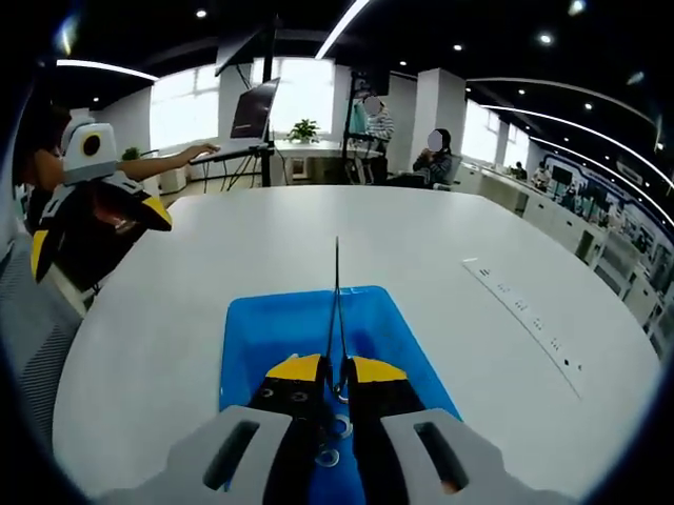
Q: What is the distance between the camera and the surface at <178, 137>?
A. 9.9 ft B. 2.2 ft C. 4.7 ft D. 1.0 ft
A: A. 9.9 ft
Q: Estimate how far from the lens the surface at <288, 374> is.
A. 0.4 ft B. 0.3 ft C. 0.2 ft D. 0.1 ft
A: B. 0.3 ft
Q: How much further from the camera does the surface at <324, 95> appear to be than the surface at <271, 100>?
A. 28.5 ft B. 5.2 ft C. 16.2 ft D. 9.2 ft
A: D. 9.2 ft
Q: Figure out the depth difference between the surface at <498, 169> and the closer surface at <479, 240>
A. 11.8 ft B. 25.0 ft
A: A. 11.8 ft
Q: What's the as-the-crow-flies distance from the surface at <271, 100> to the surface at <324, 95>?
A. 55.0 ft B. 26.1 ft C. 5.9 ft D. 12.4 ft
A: D. 12.4 ft
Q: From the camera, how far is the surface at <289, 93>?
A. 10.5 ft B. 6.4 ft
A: A. 10.5 ft
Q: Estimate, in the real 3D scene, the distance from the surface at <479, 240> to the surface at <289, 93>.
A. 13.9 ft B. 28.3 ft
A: A. 13.9 ft
